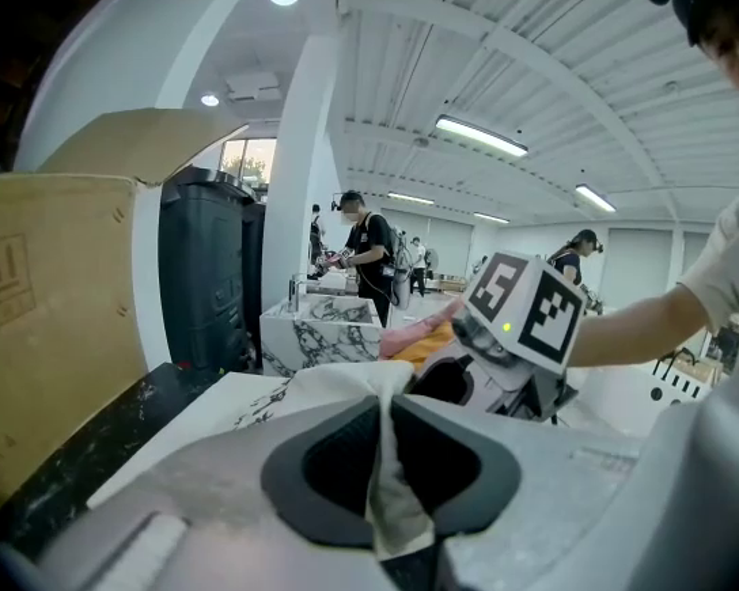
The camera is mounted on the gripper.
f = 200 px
**is the point at column 526, row 169 nearer to camera compared to the point at column 454, row 196
(Y/N)**
Y

**How far does the camera sit from the point at column 390, row 103, in m? Tell me briefly.**
Looks like 1.78 meters.

**Roughly how far is the point at column 415, row 181 from the point at column 487, row 230 in the actual scene, in m? Tell me briefly.**
My estimate is 1.92 meters.

